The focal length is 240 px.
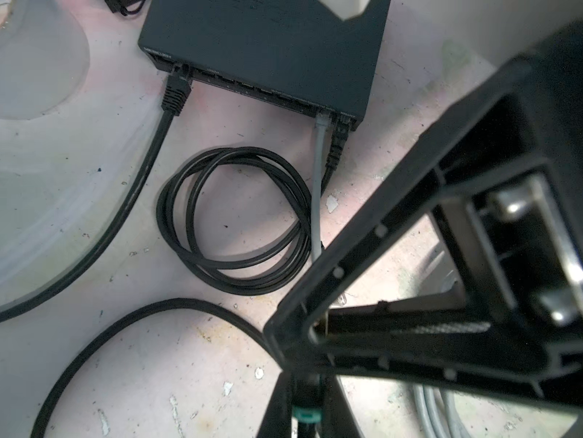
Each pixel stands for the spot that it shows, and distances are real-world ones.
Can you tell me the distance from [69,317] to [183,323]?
76 millimetres

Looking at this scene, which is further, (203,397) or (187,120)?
(187,120)

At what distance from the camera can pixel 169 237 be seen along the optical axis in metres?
0.172

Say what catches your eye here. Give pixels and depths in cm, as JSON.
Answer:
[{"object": "plug", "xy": [307, 415], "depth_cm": 7.4}, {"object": "grey connector", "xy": [322, 123], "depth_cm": 18.6}, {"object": "black connector", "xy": [176, 95], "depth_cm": 18.3}]

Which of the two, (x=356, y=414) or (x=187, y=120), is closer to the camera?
(x=356, y=414)

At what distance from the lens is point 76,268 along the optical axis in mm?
175

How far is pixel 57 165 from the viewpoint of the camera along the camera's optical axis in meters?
0.188

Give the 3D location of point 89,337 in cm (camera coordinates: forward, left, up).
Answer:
(17.2, 13.8, -7.6)

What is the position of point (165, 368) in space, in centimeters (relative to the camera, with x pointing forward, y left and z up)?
(17.1, 8.7, -9.8)

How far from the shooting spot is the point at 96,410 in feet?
0.543

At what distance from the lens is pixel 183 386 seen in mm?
170

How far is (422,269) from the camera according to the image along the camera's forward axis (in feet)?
0.619

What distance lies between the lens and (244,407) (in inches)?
6.66

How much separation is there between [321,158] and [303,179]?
0.067ft

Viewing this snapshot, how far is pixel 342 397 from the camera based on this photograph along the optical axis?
74mm

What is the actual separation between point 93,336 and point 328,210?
0.606 feet

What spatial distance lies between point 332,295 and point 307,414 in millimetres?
42
